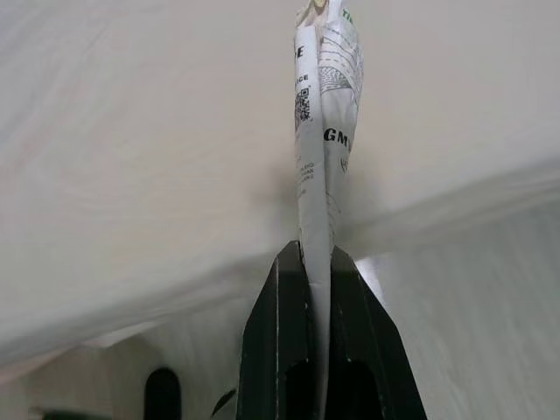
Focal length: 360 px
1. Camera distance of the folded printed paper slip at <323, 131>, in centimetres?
Looking through the camera, the folded printed paper slip at <323, 131> is about 10.5 centimetres away.
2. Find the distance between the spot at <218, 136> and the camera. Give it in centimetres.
The spot at <218, 136> appears at a camera distance of 26.0 centimetres.
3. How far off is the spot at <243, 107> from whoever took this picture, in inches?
From the viewpoint of this photo, the spot at <243, 107> is 10.2 inches away.
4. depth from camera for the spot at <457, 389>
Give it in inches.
The depth of the spot at <457, 389> is 23.9 inches.
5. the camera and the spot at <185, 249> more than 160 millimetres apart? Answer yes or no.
Yes.
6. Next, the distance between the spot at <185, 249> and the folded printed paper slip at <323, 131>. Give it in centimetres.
The direct distance between the spot at <185, 249> and the folded printed paper slip at <323, 131> works out to 18.9 centimetres.
